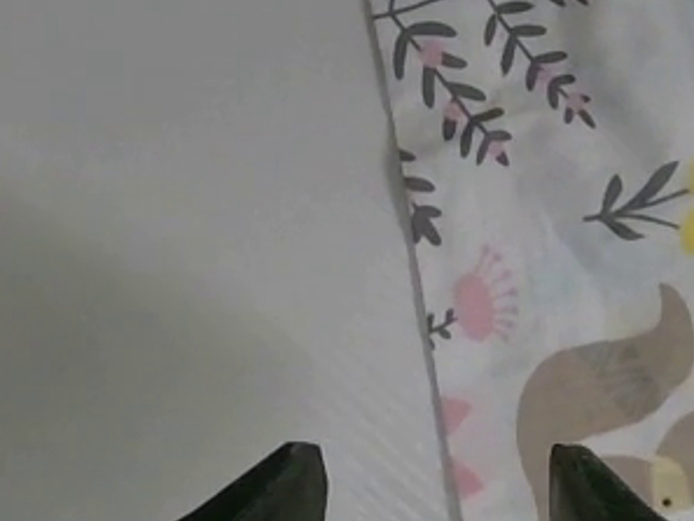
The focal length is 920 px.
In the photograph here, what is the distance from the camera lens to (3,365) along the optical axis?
220mm

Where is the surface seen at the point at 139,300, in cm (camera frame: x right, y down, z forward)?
(-4.8, 1.0, 22.3)

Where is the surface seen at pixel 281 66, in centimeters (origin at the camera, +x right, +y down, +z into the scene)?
(-1.5, -4.5, 22.6)

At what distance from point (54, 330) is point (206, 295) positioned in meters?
0.04

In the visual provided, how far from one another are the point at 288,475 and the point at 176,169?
114 mm

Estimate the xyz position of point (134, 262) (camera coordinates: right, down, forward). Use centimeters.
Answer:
(-4.9, 0.1, 22.3)

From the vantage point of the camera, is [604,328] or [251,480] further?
[604,328]

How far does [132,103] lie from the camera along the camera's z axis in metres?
0.22

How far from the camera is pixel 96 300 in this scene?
222 mm

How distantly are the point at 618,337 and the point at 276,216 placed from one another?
0.309 ft

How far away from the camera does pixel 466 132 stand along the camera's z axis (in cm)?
22.8

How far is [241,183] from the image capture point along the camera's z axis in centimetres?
22.5

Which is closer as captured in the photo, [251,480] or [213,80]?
[251,480]

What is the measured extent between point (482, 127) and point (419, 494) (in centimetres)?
9.4

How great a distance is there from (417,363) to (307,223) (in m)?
0.04

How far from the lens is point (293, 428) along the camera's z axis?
0.23 metres

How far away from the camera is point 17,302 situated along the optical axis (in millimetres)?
220

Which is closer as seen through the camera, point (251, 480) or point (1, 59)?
point (251, 480)

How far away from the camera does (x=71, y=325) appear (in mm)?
221

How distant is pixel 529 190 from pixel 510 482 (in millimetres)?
76

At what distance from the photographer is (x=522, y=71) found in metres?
0.23
